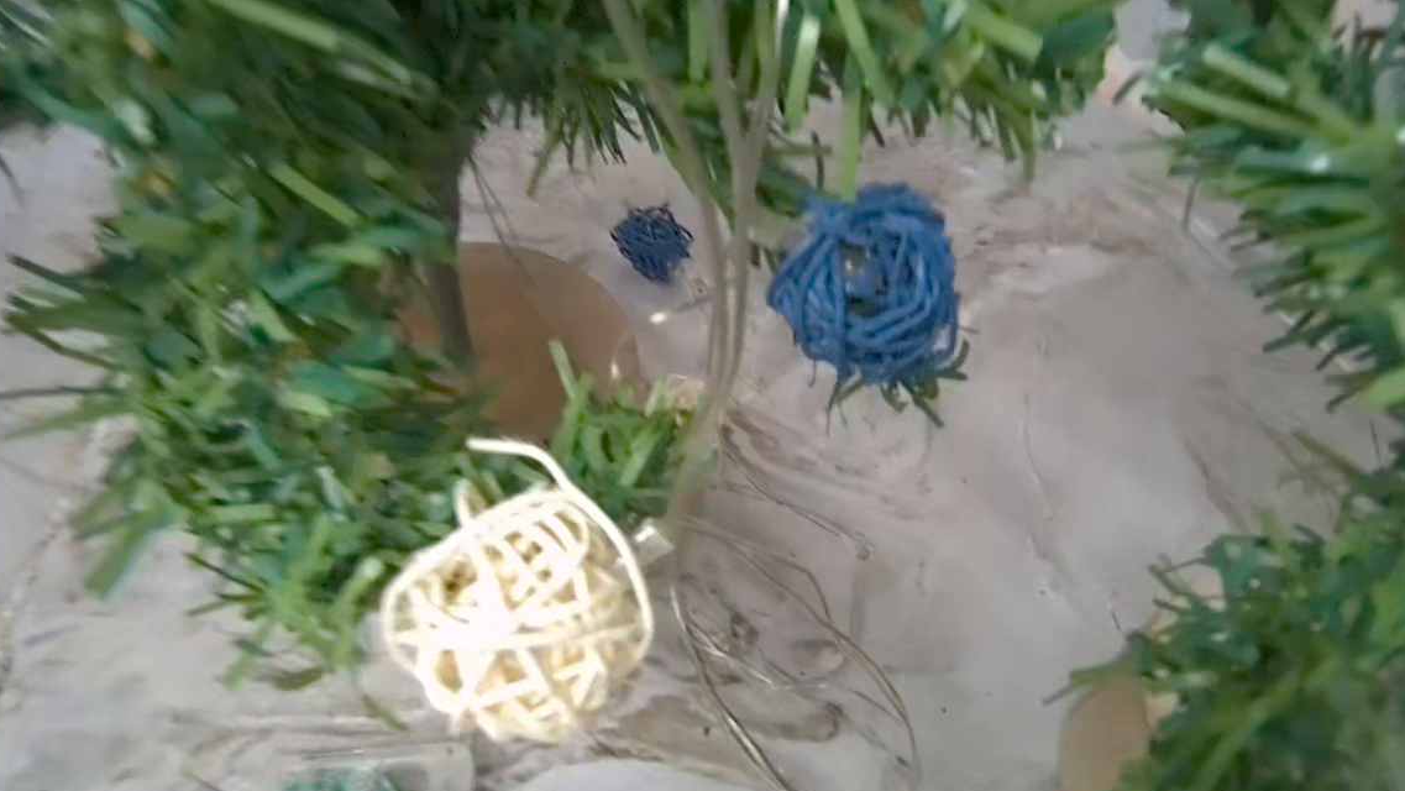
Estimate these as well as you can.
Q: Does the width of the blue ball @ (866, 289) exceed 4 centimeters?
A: no
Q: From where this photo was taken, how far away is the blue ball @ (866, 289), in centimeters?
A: That's 12.8 centimeters.
